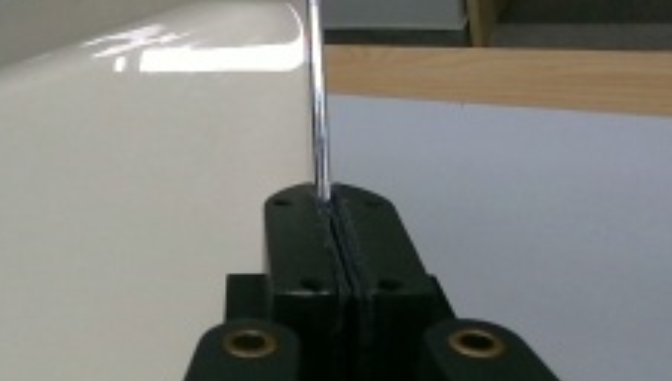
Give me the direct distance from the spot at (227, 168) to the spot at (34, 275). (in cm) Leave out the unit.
6.6
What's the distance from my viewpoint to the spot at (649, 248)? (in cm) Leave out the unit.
29.5
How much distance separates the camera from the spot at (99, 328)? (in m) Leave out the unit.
0.164
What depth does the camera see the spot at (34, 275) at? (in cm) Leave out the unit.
17.8
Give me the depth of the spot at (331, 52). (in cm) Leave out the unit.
52.8
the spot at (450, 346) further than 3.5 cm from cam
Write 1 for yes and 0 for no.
1
